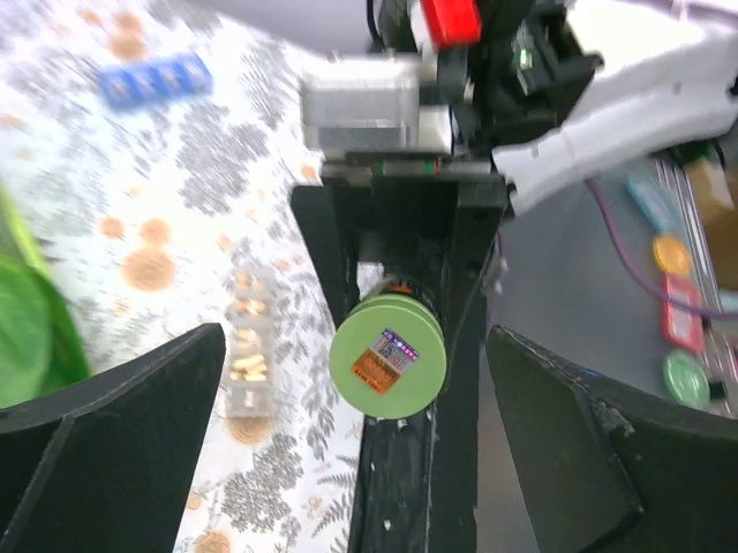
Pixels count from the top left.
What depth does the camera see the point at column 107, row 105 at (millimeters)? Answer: 479 millimeters
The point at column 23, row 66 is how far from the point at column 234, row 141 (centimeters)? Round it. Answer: 22 centimeters
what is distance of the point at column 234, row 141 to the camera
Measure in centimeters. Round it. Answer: 52 centimeters
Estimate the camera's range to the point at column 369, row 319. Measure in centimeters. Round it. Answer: 19 centimeters
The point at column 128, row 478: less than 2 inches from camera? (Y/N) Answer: N
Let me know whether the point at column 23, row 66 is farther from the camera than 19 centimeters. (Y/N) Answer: Y
